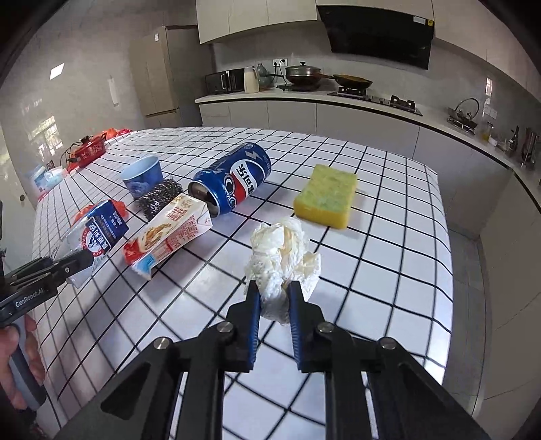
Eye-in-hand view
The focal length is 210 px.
<question>Where should a text box go to avoid covering the steel scourer, right or left?</question>
<answer>right</answer>
<question>Suppose the yellow sponge is to be moved into the steel scourer's column of the photo. Is the needed shift toward the right?</question>
<answer>no</answer>
